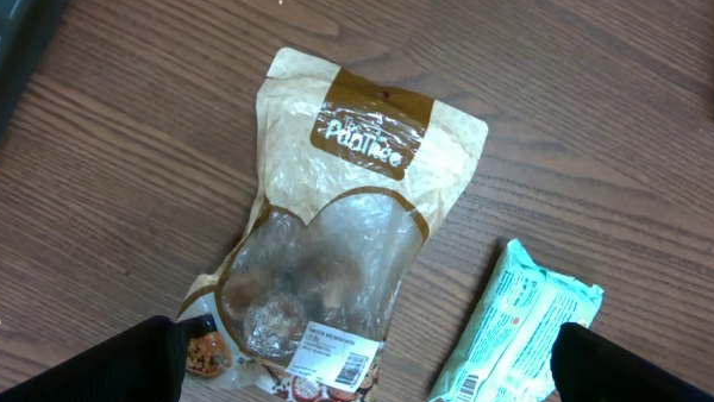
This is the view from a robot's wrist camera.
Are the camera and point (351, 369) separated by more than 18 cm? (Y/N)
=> Y.
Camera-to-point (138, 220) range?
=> 26 cm.
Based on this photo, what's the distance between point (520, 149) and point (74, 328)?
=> 34 cm.
